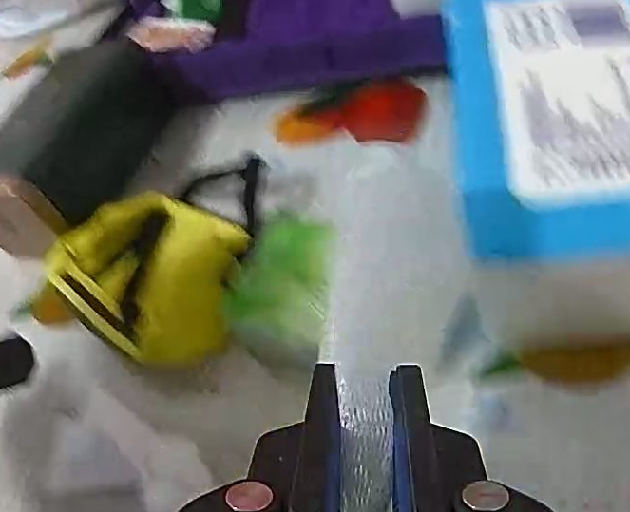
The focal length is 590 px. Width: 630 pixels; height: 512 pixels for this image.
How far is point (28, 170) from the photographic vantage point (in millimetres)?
262

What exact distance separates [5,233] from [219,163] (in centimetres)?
13.3

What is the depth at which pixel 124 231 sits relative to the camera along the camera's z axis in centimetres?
27.9

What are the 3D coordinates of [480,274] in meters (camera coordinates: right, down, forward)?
(0.047, 0.006, 0.161)

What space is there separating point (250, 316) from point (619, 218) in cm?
13.1

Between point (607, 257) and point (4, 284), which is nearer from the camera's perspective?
point (607, 257)

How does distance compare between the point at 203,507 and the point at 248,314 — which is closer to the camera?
the point at 203,507

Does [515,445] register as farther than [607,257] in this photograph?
Yes

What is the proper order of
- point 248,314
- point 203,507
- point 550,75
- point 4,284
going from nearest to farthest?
point 203,507
point 550,75
point 248,314
point 4,284

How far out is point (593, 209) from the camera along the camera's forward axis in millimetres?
153

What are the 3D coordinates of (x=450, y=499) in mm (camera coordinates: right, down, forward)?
(20, 36, 80)

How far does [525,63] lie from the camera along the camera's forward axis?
197mm

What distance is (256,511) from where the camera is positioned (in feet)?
0.253

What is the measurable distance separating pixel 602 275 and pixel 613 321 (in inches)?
1.17

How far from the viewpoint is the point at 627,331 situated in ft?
0.585

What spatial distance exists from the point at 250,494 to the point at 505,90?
6.44 inches

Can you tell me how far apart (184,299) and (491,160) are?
12.9cm

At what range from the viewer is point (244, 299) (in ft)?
0.718

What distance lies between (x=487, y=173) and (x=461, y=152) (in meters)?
0.014

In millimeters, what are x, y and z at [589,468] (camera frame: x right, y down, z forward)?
(85, 69, 162)

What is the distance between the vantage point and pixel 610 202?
15.2 cm

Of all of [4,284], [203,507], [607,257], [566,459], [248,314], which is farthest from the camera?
[4,284]

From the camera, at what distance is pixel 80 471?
0.730 feet
